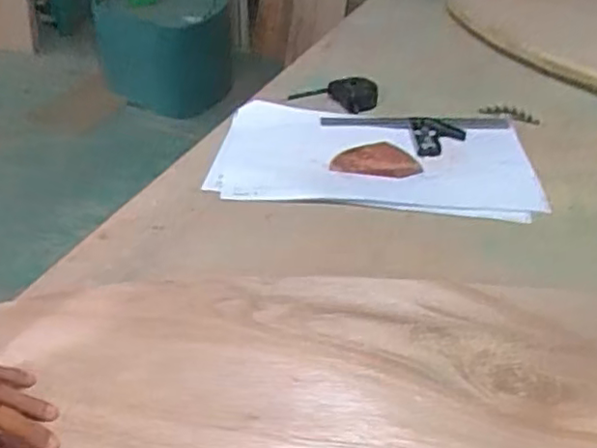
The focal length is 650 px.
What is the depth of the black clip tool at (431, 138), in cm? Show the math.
Edges: (411, 134), (466, 134)
Real size across the view ≈ 8.3 cm
Apparent size = 466 − 411 = 55 px
Depth = focal length × real size ÷ apparent size = 650 × 8.3 ÷ 55 = 98.1 cm
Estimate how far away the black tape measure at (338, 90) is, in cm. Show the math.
Edges: (288, 96), (378, 96)
Real size across the view ≈ 14.7 cm
Apparent size = 378 − 288 = 90 px
Depth = focal length × real size ÷ apparent size = 650 × 14.7 ÷ 90 = 106.2 cm
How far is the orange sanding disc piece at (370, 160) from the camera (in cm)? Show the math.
Edges: (331, 160), (422, 170)
Real size across the view ≈ 13.2 cm
Apparent size = √((422 − 331)² + (170 − 160)²) = 92 px
Depth = focal length × real size ÷ apparent size = 650 × 13.2 ÷ 92 = 93.3 cm
